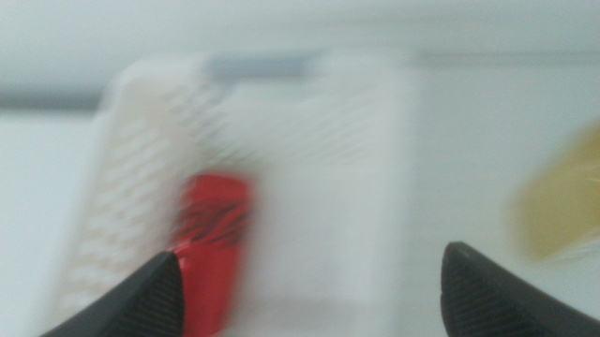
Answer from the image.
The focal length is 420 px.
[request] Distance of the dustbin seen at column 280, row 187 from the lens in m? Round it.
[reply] 0.37
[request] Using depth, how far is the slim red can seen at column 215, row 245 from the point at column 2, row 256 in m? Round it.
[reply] 0.24
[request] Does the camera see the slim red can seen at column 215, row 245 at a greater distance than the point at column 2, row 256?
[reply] no
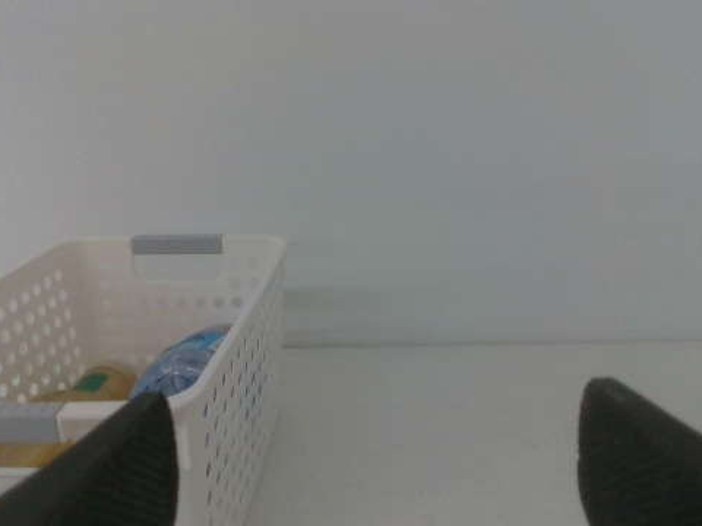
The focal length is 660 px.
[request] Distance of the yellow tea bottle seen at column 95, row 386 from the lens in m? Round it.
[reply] 0.50
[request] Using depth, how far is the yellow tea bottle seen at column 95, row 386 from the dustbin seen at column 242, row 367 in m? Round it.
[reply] 0.18
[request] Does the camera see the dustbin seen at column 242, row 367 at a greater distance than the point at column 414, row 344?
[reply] no
